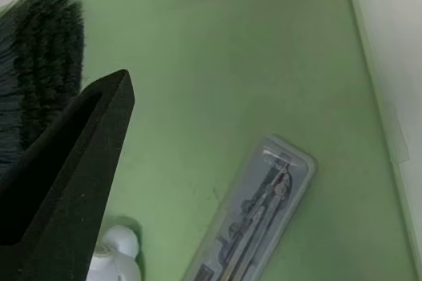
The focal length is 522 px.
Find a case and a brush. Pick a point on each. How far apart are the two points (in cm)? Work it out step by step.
Case: pixel (244, 244), depth ~ 28.1 cm
Brush: pixel (8, 90), depth ~ 29.1 cm
Difference in the image plane ~ 15.8 cm
Depth difference = 29.1 - 28.1 = 1.0 cm
Total distance = sqrt(difference in the image plane**2 + depth difference**2) = sqrt(15.8**2 + 1.0**2) = 15.8 cm
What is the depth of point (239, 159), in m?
0.30
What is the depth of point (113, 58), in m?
0.33
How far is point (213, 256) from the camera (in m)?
0.29
